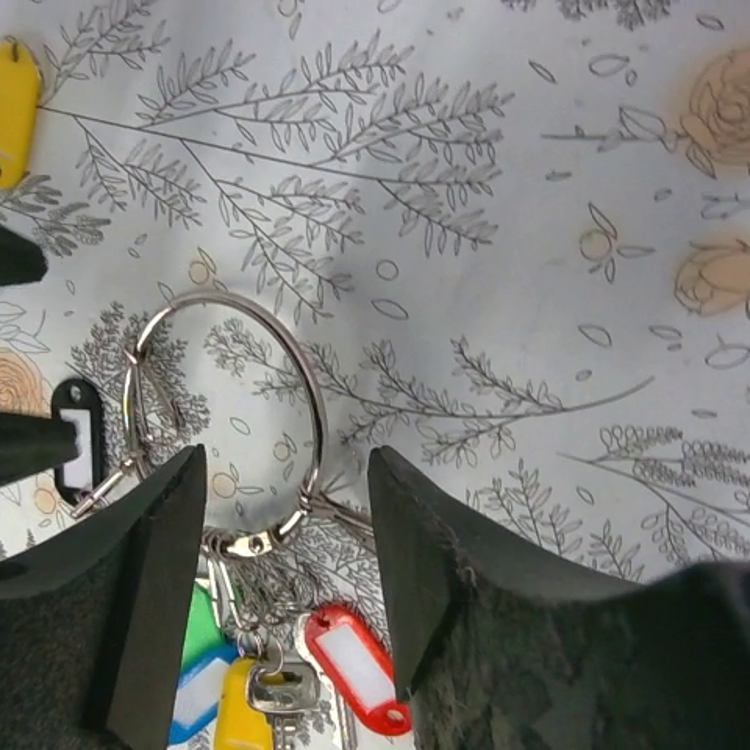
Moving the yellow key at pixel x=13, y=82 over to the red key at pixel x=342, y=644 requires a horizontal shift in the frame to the right.
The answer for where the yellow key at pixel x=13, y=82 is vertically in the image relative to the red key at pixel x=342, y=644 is up.
